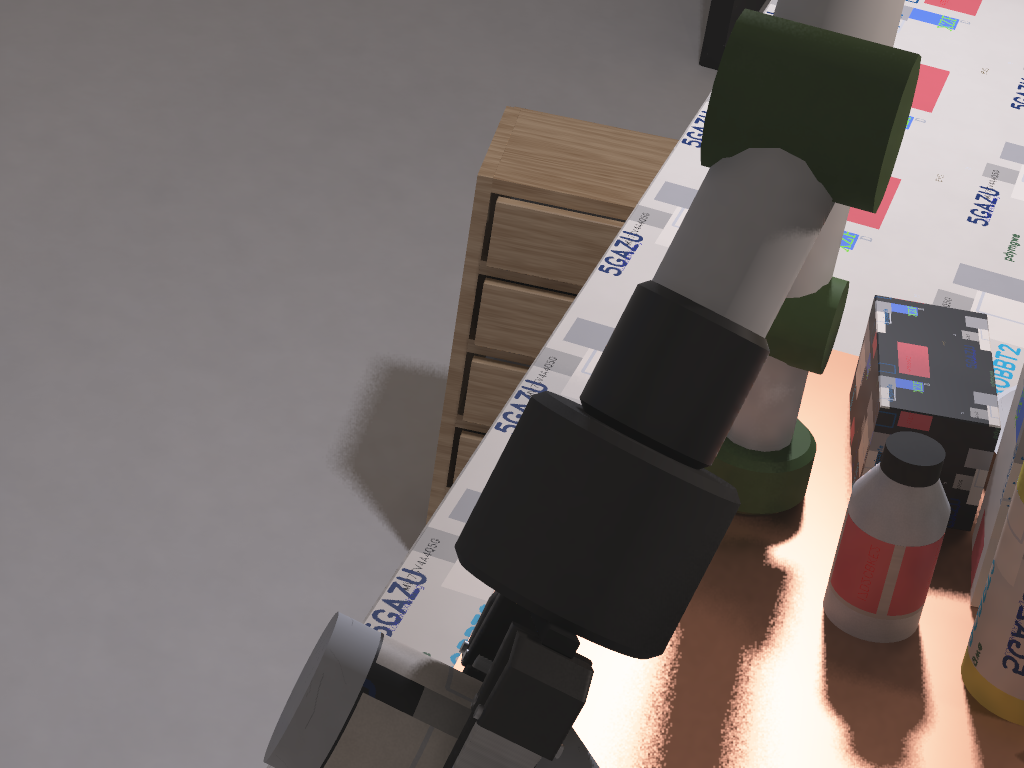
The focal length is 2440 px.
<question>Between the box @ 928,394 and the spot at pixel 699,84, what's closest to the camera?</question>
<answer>The box @ 928,394</answer>
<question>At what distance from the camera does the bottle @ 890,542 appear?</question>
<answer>1.21 m</answer>
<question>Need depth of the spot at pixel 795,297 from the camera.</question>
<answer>1.26 m</answer>
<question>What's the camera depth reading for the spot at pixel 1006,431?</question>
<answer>1.29 m</answer>
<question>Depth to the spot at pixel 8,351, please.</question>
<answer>2.90 m</answer>
